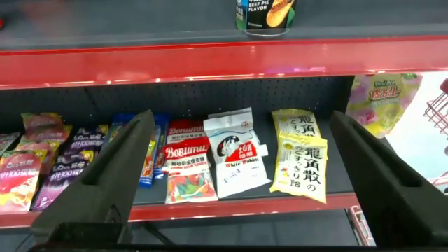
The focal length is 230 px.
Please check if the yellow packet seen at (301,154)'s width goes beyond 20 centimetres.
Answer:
no
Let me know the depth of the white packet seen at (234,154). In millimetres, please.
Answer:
611 millimetres
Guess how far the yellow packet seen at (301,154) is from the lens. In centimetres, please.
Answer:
63.0 centimetres
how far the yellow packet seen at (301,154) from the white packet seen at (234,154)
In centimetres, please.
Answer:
18.4 centimetres
